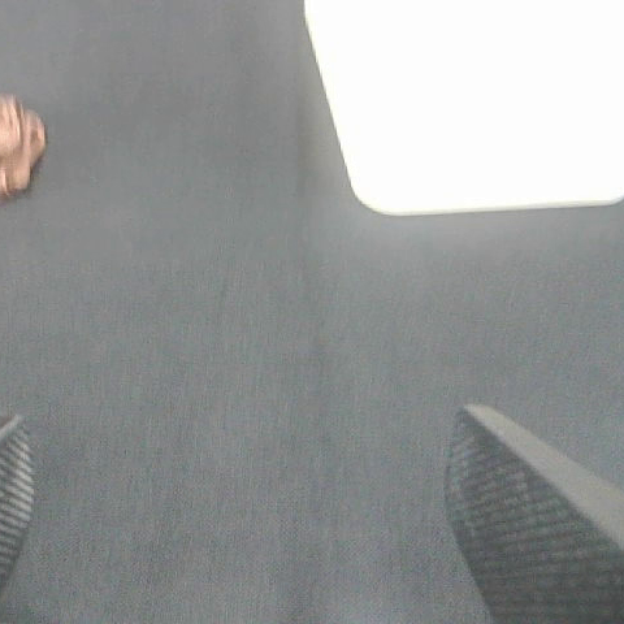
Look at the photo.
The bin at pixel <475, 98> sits 0.318 metres from the gripper's fingertips.
